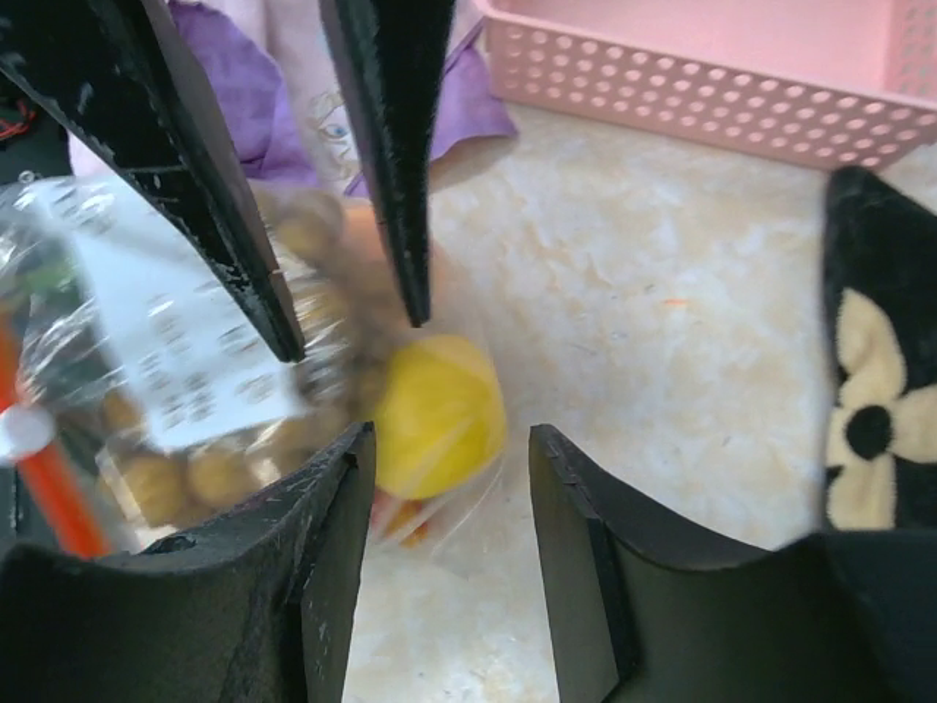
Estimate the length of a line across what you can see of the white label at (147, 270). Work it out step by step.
Actual size: about 9.6 cm
Edge pixels: (97, 177), (234, 431)
Apparent size = sqrt((234 - 97)^2 + (431 - 177)^2) = 289 px
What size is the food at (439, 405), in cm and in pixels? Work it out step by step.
Actual size: about 6.8 cm
Edge pixels: (438, 335), (442, 491)
Apparent size = sqrt((442 - 438)^2 + (491 - 335)^2) = 156 px
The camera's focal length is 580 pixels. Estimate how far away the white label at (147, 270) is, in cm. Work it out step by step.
Depth = focal length * actual size / apparent size = 580 * 9.6 / 289 = 19.3 cm
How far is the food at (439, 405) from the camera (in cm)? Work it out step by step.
Depth = focal length * actual size / apparent size = 580 * 6.8 / 156 = 25.3 cm
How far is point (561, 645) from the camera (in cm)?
10.7
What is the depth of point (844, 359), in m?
0.334
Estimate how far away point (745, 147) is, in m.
0.381
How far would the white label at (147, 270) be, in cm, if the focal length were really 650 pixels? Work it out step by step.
Depth = focal length * actual size / apparent size = 650 * 9.6 / 289 = 21.6 cm
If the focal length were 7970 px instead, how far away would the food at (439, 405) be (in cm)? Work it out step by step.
Depth = focal length * actual size / apparent size = 7970 * 6.8 / 156 = 347.4 cm
